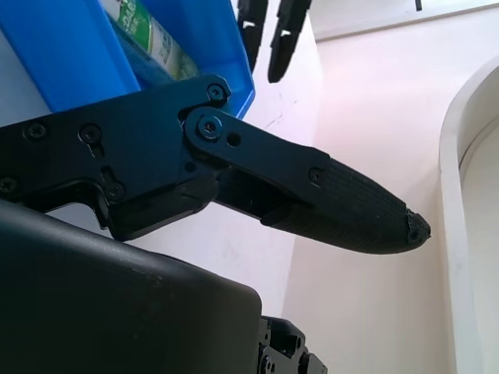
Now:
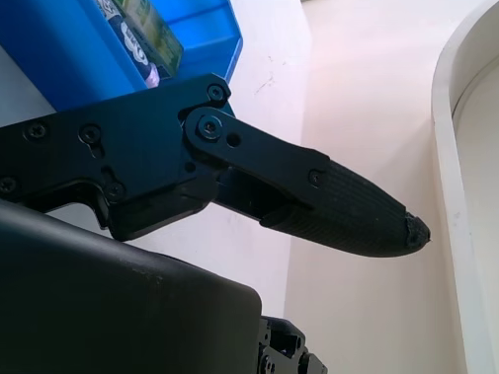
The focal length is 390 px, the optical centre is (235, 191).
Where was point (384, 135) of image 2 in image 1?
[391, 179]
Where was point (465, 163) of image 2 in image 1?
[471, 214]
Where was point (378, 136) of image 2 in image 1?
[385, 179]
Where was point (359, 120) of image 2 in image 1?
[366, 162]
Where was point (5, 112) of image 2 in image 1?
hidden
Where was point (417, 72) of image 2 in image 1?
[427, 119]
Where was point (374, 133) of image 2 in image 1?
[380, 176]
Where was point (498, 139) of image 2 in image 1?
out of view
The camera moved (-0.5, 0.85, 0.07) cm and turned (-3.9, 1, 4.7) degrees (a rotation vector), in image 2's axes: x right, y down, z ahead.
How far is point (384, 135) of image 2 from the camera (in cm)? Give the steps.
In image 1: (391, 179)
Lens distortion: small
Without the rotation = (391, 179) rotated by (3.9, -1, -4.7) degrees = (381, 140)
Shift in y = 140 − 135 = 5 px, too small to triangulate
Depth ≈ 67.7 cm
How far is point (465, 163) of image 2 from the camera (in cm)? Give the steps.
In image 1: (471, 214)
Lens distortion: small
Without the rotation = (471, 214) rotated by (3.9, -1, -4.7) degrees = (462, 168)
Shift in y = 168 − 163 = 5 px, too small to triangulate
Depth ≈ 60.5 cm
